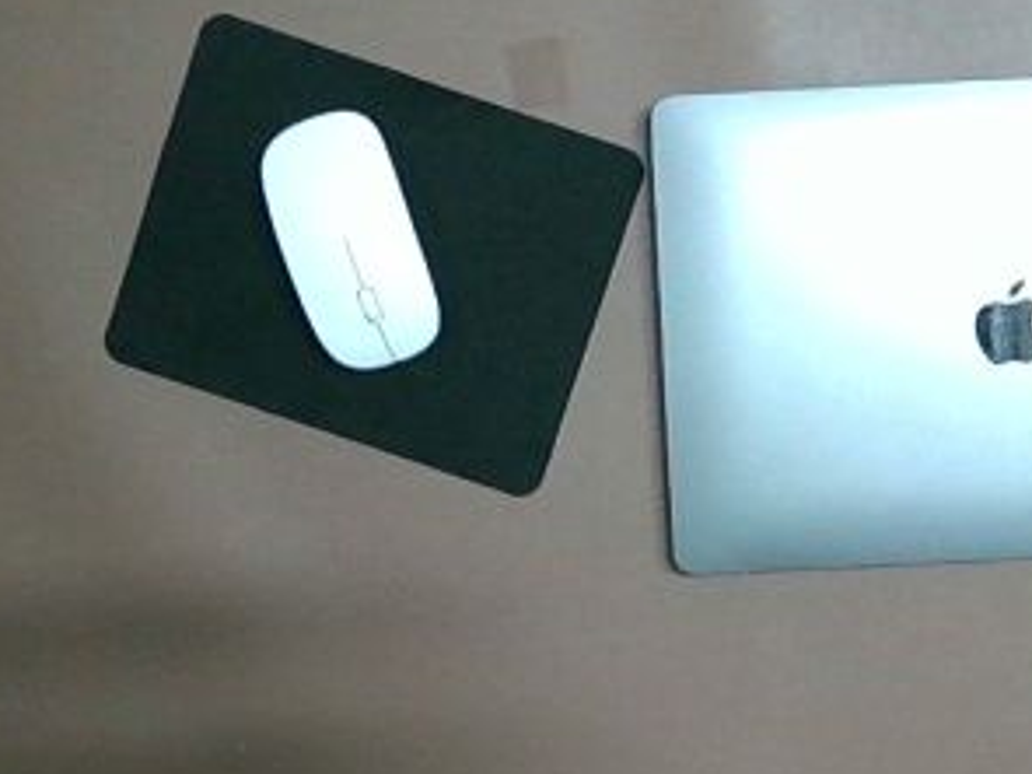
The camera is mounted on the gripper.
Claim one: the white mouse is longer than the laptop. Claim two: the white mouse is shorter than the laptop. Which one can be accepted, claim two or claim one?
claim two
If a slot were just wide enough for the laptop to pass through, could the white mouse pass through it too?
yes
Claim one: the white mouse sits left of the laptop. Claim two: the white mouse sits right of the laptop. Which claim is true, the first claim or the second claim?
the first claim
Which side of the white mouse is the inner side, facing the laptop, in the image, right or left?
right
